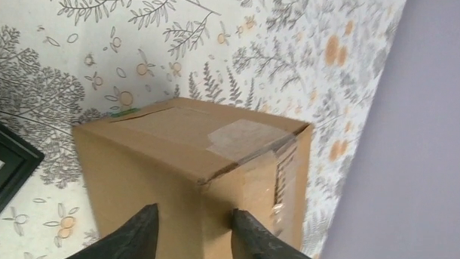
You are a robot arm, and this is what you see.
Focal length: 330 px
Tell me if the tool tip is pointed at the box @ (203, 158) with no more than 3.2 centimetres of miss.
yes
How far does the hand need to go straight ahead to be even with the box (centimetres)?
2.1
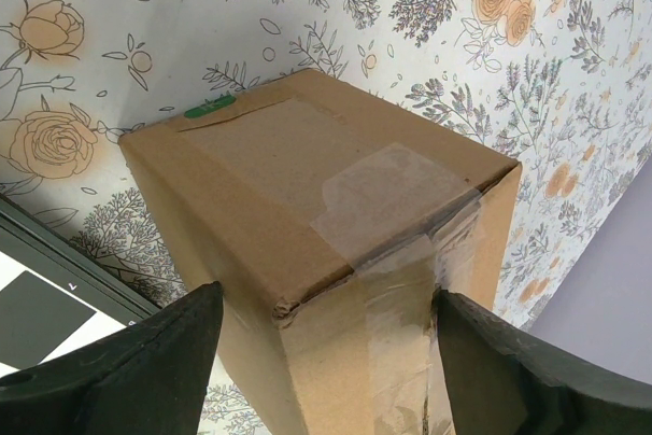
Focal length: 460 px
Tell me if the tool tip is pointed at the box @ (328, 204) with no more than 2 centimetres of miss.
no
How far does the hand need to go straight ahead to be even with the box (centimetres)?
0.7
